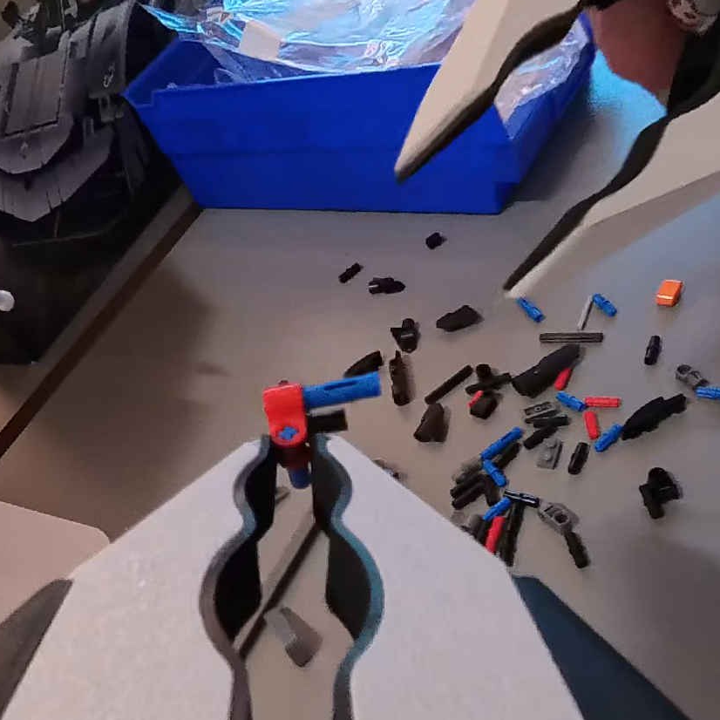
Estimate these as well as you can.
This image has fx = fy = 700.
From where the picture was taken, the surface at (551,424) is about 35.5 cm away.
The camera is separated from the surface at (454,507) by 33.8 cm.
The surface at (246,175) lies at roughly 57.3 cm from the camera.
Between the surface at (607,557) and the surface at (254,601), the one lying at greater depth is the surface at (607,557).
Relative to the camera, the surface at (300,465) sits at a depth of 14.3 cm.
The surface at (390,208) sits 53.7 cm from the camera.
